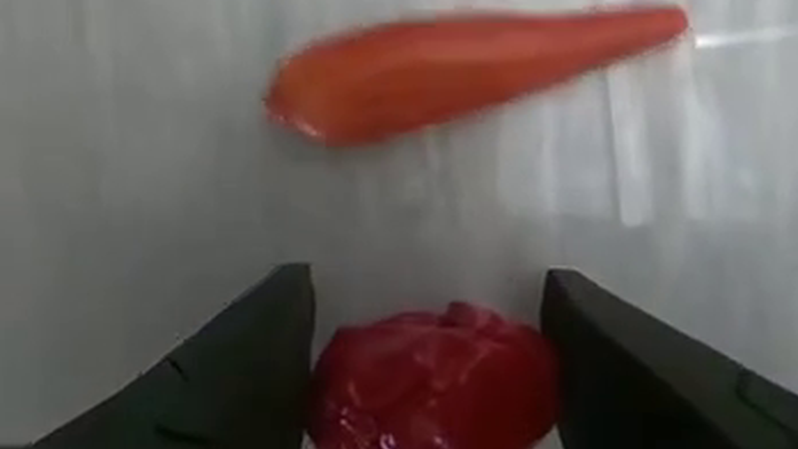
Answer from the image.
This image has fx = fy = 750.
the slim red chili estimated length	2.4 inches
width across the slim red chili	0.5 inches
est. distance the slim red chili located at (466,69) to the small red berry located at (432,420)	1.8 inches
distance from camera to the small red berry	3.6 inches
